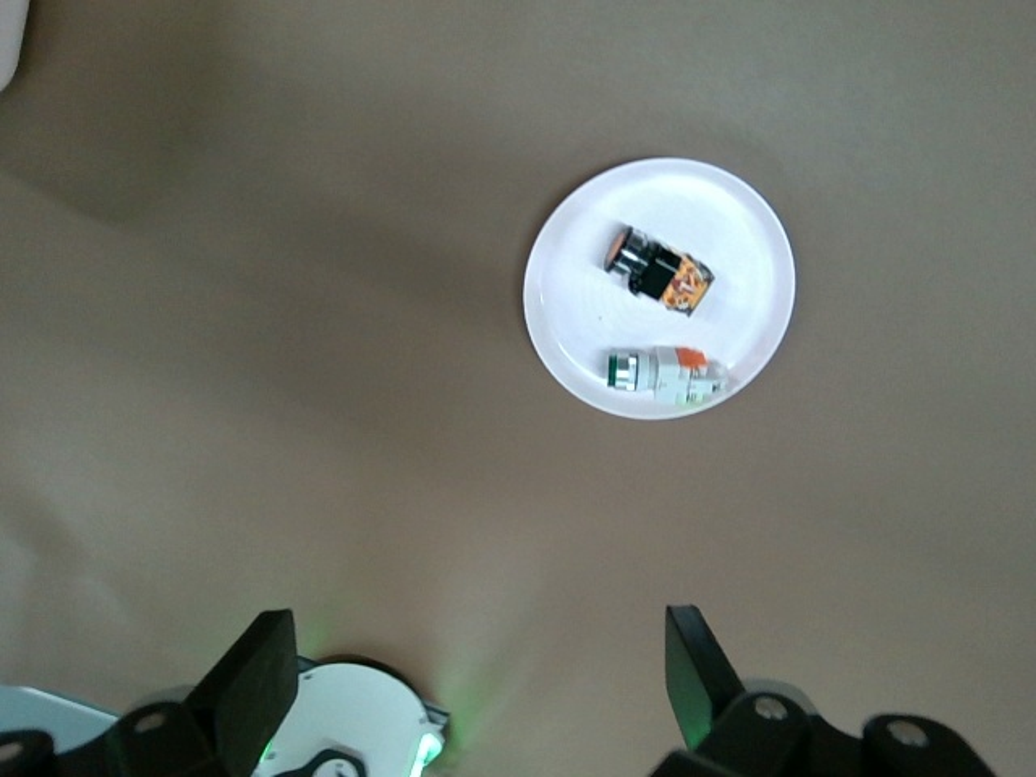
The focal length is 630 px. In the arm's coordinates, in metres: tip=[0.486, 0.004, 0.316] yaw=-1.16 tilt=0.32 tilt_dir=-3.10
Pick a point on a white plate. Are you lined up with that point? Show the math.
White plate: at (700, 209)
Going straight down, the gripper lands at: (554, 299)
Gap right in the image ≈ 0.097 m
Gap up in the image ≈ 0.065 m
Image right, in the arm's axes = (cos(yaw), sin(yaw)) = (cos(-1.16), sin(-1.16)) = (0.399, -0.917)
Image up, in the arm's axes = (-sin(yaw), cos(yaw)) = (0.917, 0.399)
Move = gap right * image right + gap up * image up = 0.097 * (0.399, -0.917) + 0.065 * (0.917, 0.399) = (0.098, -0.063) m
New position = tip + move = (0.486, 0.004) + (0.098, -0.063) = (0.584, -0.059) m
Distance to move = sqrt(0.098^2 + (-0.063)^2) = 0.117 m
Lined up (within 0.02 m)? 0.117 >= 0.02, so no
